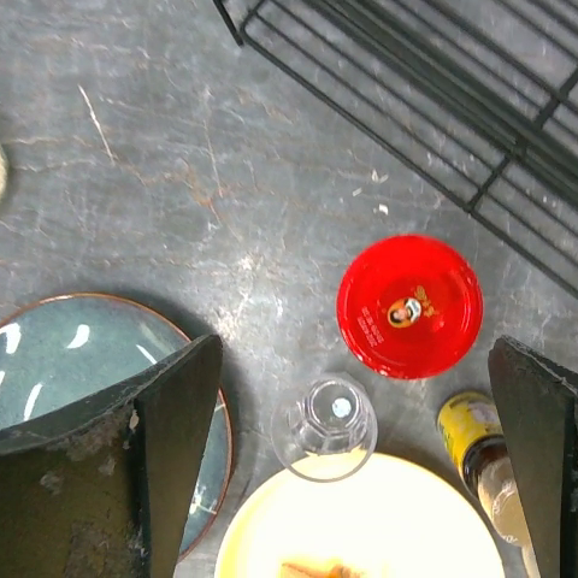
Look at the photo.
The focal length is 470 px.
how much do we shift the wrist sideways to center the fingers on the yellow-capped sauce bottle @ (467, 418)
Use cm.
Estimate: 6.6 centimetres right.
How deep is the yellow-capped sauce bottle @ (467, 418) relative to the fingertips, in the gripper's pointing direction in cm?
3.6 centimetres ahead.
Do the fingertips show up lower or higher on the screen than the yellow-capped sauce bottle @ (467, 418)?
The fingertips are higher in the shot.
